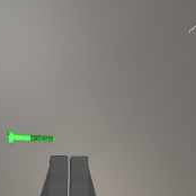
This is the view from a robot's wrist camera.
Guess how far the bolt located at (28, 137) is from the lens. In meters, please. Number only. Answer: 0.128
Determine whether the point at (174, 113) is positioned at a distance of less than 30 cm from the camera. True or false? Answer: True.
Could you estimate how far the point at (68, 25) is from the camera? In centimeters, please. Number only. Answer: 12.6
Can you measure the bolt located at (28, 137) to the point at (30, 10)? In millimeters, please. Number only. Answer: 58
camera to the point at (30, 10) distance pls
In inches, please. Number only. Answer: 4.7
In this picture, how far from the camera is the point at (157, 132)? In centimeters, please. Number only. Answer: 15.7
